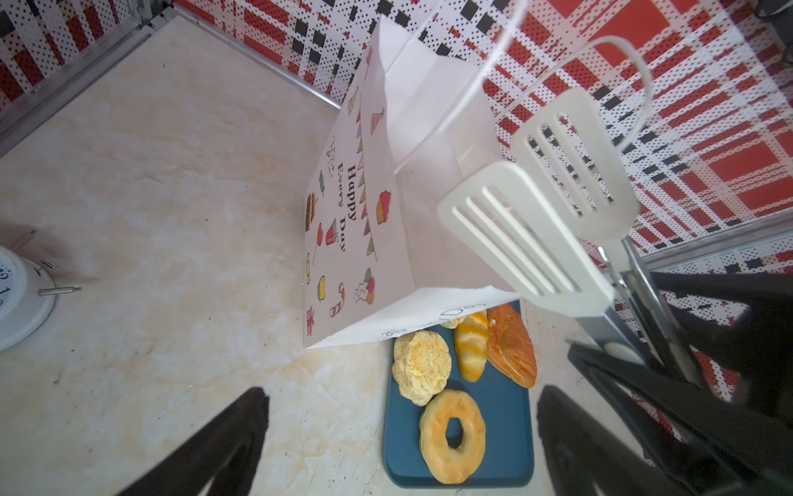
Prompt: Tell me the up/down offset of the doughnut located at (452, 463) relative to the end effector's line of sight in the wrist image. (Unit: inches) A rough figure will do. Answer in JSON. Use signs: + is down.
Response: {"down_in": 12}

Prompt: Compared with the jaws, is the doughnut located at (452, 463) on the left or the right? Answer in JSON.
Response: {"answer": "right"}

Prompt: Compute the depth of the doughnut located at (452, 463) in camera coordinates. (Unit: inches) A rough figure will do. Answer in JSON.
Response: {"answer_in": 14}

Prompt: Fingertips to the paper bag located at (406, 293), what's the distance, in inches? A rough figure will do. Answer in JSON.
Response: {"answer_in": 3}

